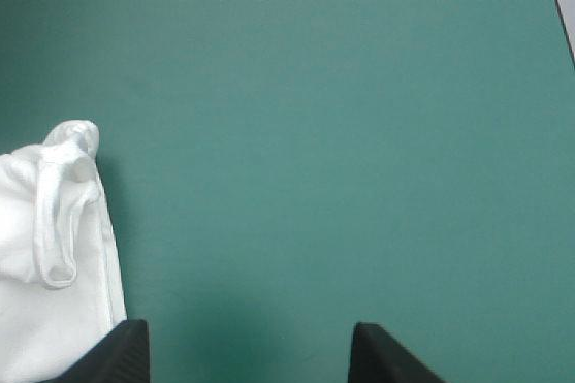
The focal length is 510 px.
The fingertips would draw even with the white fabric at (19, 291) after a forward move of 141 mm.
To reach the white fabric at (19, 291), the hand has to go left.
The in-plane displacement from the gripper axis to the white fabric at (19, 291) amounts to 122 mm to the left and 58 mm down.
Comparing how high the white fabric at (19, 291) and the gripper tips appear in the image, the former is higher.
